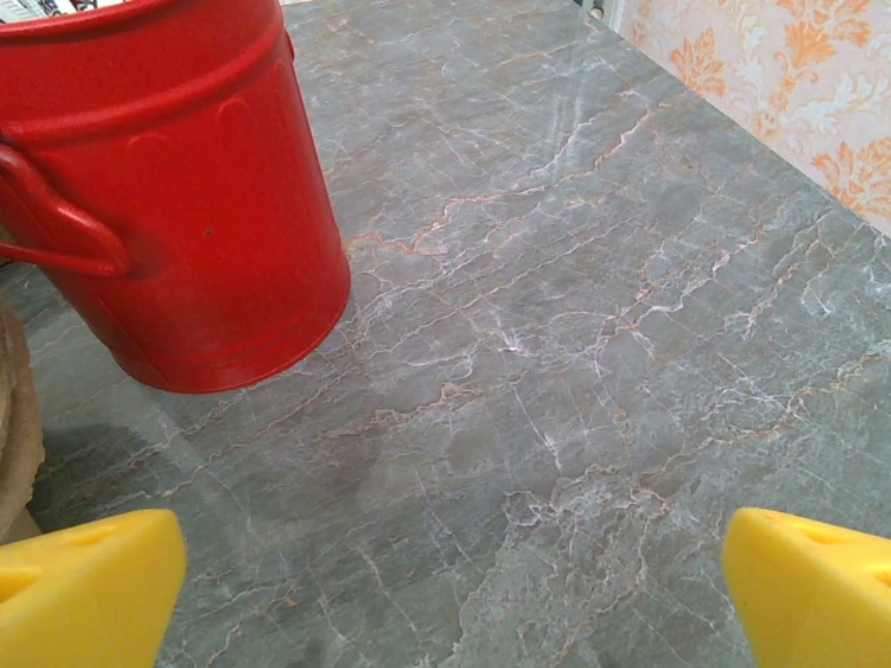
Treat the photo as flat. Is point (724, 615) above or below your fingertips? In the photo, point (724, 615) is below the fingertips.
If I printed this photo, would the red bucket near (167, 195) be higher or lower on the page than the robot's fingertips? The red bucket near (167, 195) is higher in the photo.
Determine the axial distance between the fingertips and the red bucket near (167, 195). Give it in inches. Around 2.2 in forward.
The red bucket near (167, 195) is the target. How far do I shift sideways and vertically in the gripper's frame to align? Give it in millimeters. Move the gripper 65 mm to the left and 46 mm up.
